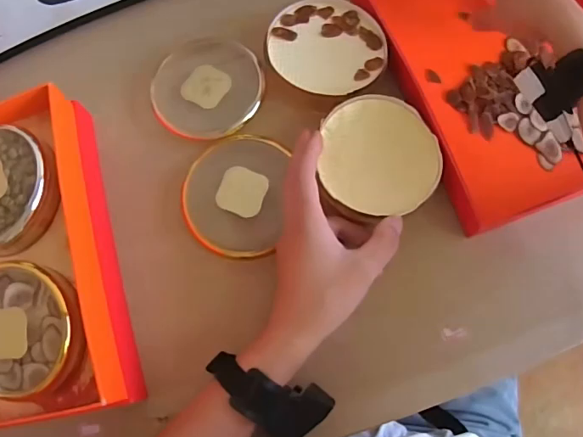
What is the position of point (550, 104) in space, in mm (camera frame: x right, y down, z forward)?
(223, -101, 401)

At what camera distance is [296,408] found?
1.308ft

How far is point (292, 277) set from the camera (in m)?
0.406

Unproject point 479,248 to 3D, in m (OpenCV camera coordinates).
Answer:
(0.174, 0.025, 0.461)

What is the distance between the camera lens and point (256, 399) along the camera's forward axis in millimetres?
383

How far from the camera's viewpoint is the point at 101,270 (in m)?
0.417

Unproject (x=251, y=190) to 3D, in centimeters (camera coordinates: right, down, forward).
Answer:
(-3.5, -2.5, 45.7)

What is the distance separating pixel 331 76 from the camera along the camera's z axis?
468 millimetres

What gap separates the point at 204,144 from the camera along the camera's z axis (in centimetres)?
49.4

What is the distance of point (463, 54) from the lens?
0.505 meters

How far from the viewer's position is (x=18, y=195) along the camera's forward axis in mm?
400

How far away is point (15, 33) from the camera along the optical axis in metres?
0.492
